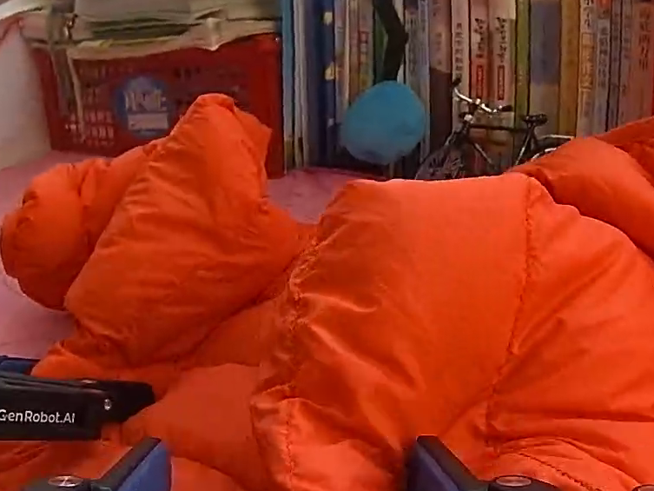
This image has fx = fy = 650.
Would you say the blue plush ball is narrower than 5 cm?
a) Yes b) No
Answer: b)
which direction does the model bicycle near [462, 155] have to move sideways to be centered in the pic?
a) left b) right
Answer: a)
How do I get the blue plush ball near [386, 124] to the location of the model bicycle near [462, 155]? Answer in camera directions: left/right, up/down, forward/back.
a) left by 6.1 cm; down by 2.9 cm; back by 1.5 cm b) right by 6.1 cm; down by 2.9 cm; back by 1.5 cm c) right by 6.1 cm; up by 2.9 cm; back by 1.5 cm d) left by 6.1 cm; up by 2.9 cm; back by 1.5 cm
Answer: b)
